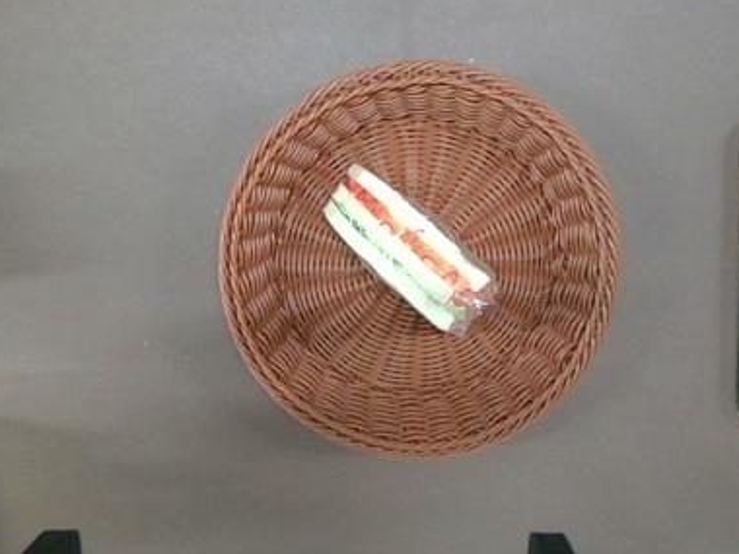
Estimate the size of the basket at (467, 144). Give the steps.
Physical span ≈ 29.0 cm
Opposite edges: (220, 259), (619, 259)
Apparent span = 619 - 220 = 399 px
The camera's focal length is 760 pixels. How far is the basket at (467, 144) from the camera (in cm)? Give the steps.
Depth = focal length * physical span / apparent span = 760 * 29.0 / 399 = 55.2 cm
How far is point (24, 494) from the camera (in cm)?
64.8
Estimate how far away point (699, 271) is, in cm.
60.4
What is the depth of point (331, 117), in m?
0.543
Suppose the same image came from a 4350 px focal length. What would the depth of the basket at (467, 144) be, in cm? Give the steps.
Depth = focal length * physical span / apparent span = 4350 * 29.0 / 399 = 316.2 cm
